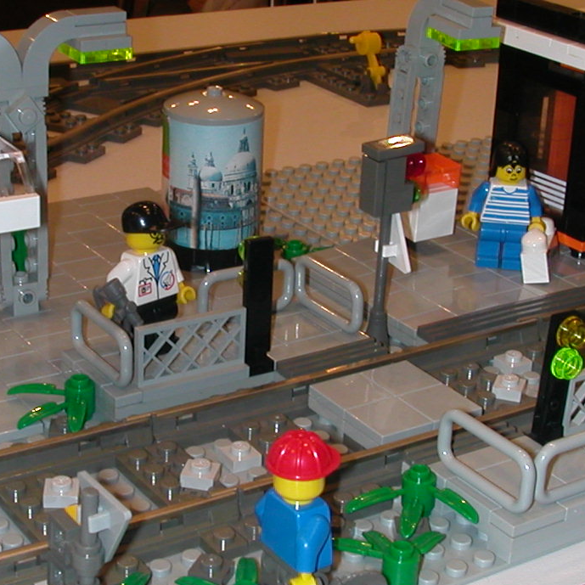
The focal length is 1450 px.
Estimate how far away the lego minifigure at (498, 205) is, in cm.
47.3
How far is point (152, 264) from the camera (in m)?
0.377
